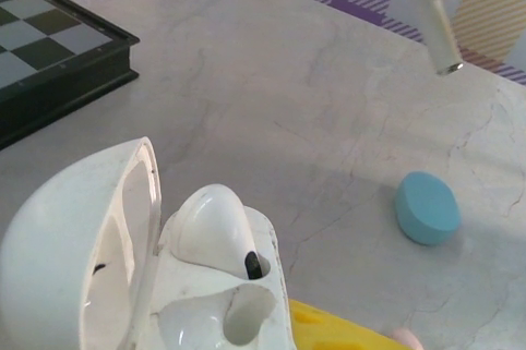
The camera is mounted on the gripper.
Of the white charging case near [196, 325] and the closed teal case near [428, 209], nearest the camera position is the white charging case.
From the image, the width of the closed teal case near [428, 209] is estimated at 4.5 centimeters.
